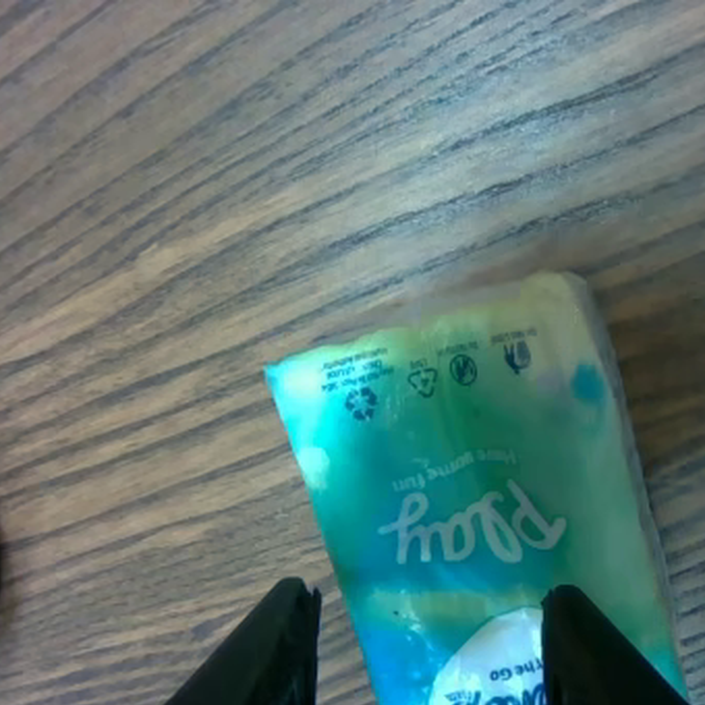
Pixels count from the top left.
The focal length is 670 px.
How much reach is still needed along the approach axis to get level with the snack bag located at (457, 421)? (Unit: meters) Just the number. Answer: 0.007
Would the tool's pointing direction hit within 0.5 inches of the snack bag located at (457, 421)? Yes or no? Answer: No
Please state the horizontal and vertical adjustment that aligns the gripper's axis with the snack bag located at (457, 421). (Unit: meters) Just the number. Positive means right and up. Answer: 0.001, 0.027
